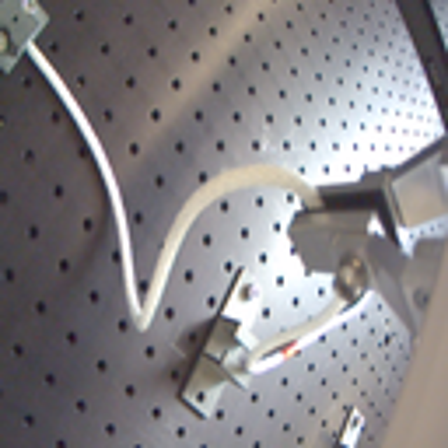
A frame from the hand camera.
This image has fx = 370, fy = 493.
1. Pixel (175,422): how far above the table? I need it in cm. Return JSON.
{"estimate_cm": 0.0}
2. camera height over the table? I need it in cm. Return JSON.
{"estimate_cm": 23.3}
